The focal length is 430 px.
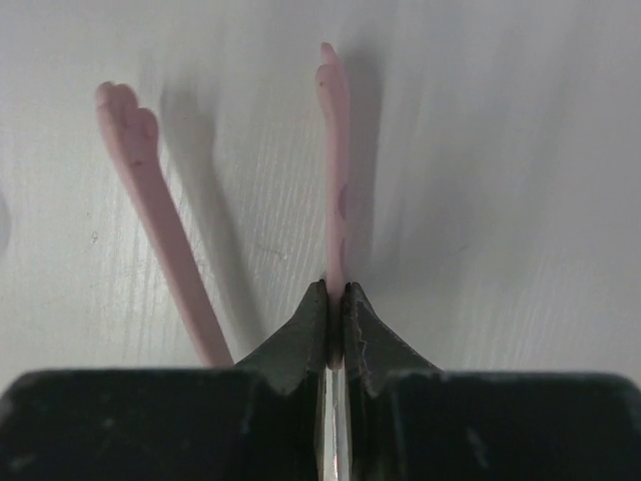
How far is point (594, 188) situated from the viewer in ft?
0.455

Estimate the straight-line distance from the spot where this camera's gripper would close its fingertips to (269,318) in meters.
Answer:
0.027

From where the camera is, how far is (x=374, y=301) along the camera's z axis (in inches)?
5.99

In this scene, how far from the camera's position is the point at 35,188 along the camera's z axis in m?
0.153

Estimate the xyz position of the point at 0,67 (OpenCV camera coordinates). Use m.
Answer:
(-0.104, -0.056, 0.145)

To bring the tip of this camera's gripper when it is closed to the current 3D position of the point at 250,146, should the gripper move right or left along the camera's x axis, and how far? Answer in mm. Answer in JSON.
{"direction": "left", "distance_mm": 28}

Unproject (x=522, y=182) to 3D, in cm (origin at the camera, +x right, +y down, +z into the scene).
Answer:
(6.7, -1.9, 14.0)

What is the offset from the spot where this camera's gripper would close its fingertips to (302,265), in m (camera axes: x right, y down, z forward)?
(-0.011, -0.009, 0.002)

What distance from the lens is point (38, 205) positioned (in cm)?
15.4

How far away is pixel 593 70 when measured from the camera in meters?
0.131

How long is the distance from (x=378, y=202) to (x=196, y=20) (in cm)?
8.1

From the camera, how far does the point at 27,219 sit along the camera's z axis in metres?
0.155

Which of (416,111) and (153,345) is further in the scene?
(153,345)

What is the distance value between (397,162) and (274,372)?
0.289ft

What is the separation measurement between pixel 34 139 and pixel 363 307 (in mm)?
124

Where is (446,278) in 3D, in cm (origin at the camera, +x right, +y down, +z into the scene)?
(4.4, 1.3, 14.8)

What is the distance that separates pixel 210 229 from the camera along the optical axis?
151mm

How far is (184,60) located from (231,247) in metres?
0.062

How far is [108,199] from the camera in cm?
15.2

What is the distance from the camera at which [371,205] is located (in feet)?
0.476

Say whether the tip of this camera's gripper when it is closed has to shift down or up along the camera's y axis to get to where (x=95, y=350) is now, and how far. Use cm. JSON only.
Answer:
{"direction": "down", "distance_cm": 2.4}

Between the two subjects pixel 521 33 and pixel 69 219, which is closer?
pixel 521 33

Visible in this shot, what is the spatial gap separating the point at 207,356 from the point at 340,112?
94 mm

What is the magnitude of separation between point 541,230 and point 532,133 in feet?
0.107
